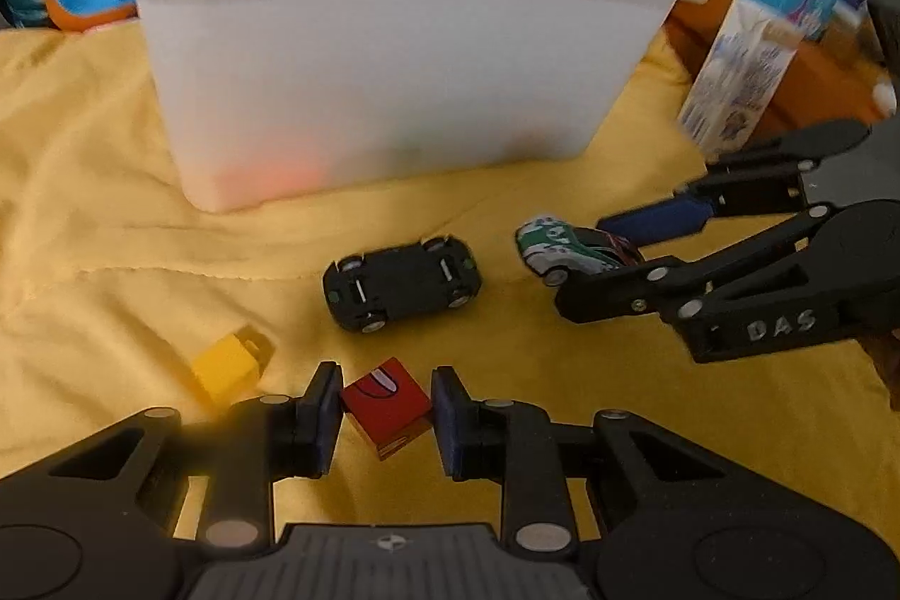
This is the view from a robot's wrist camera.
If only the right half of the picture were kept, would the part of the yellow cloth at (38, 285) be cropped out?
yes

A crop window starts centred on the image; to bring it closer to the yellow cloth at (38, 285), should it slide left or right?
left

